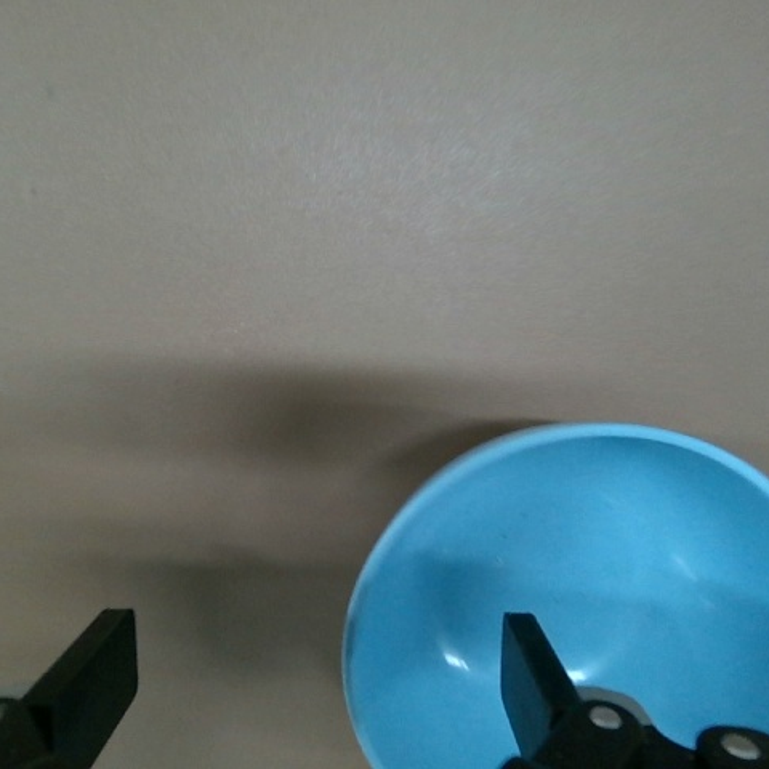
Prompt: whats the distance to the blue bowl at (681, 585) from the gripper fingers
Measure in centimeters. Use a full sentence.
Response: Measured from the fingertips, the blue bowl is 12.2 centimeters away.

